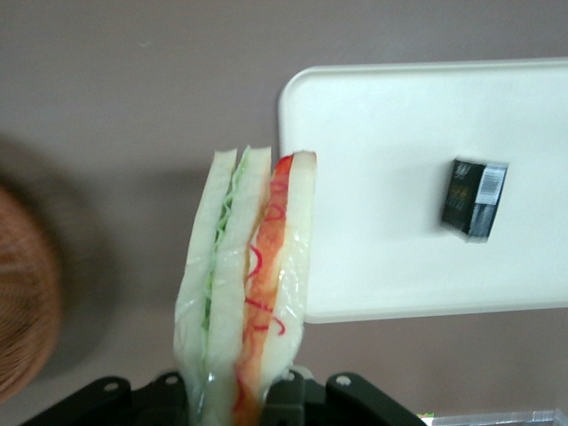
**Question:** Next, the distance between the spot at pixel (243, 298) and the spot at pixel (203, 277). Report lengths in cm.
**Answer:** 1.8 cm

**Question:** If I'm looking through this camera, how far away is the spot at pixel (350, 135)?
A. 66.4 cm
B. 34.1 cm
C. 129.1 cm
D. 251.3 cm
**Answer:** B

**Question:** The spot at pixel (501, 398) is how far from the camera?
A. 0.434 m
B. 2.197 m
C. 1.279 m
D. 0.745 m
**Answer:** A

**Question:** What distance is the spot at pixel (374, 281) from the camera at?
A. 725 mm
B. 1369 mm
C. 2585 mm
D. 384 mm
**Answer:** D

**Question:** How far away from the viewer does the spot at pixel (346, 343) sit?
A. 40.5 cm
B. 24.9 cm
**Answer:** A

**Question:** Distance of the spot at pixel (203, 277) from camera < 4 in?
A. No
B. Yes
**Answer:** A

